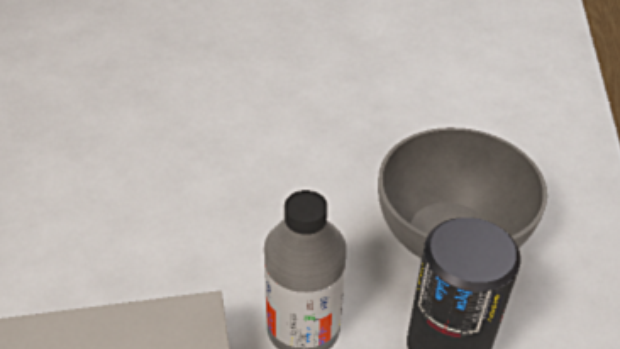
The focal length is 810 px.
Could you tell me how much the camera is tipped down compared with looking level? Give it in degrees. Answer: 45
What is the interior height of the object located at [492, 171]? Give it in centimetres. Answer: 6.2
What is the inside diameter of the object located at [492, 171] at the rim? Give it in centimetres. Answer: 13.3
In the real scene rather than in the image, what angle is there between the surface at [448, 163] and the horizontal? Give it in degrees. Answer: 64
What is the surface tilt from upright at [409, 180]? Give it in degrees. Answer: 31
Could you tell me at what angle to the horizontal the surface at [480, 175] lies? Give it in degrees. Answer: 60
